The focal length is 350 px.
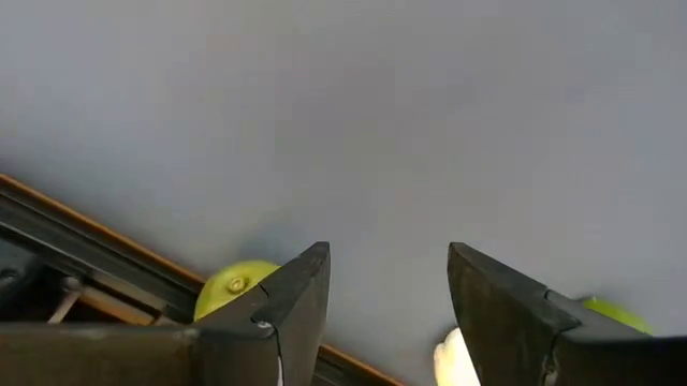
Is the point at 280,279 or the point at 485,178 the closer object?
the point at 280,279

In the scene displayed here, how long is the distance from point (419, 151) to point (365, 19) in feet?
0.19

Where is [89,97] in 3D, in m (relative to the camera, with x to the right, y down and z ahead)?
(-0.105, -0.041, 0.141)

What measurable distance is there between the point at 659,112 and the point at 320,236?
0.16 m

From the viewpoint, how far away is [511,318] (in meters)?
0.07

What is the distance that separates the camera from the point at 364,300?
20.3 centimetres

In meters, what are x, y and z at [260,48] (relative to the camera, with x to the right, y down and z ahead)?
(-0.032, -0.056, 0.130)

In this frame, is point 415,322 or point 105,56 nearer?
point 105,56

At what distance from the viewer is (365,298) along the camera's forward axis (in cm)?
20.2

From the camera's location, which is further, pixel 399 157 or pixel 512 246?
pixel 512 246

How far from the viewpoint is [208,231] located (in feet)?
0.57

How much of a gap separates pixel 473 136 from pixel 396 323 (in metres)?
0.12

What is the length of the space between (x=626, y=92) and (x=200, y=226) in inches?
7.79

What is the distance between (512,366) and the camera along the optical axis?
0.07 metres

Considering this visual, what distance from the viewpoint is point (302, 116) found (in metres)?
0.14

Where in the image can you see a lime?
[236,287]

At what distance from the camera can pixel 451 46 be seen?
5.12 inches

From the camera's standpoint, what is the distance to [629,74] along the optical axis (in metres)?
0.14
